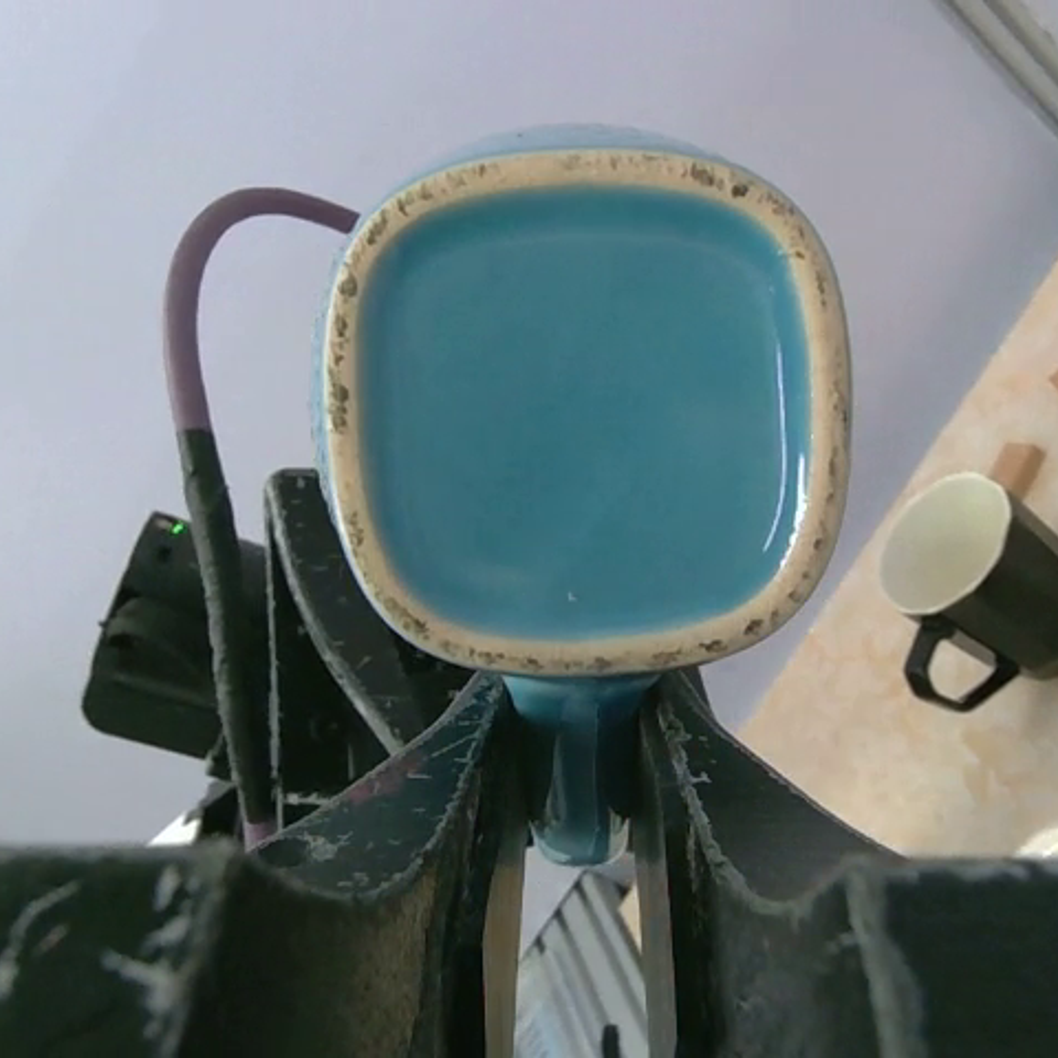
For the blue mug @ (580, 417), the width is 53mm.
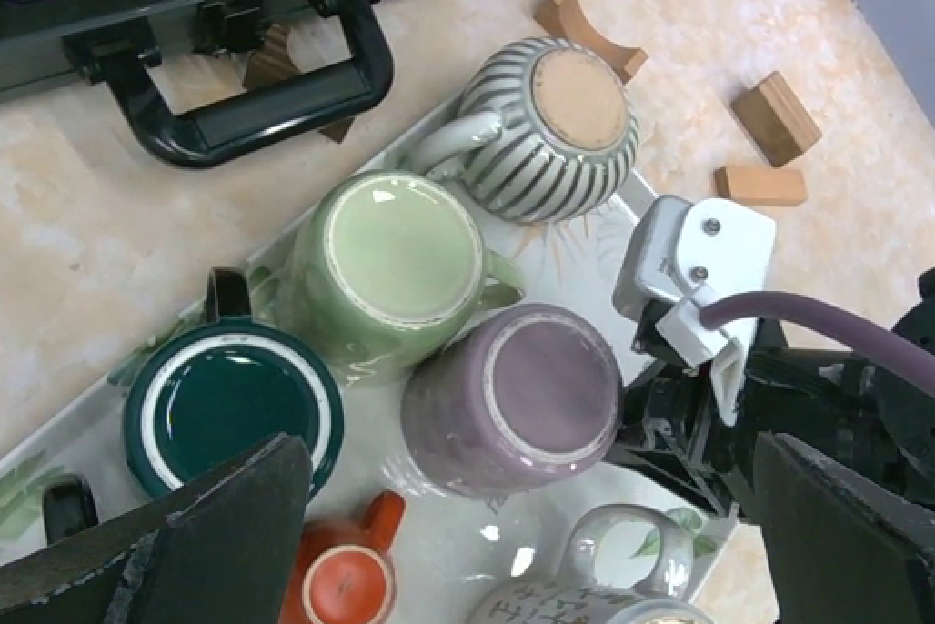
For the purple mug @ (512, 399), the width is 75mm.
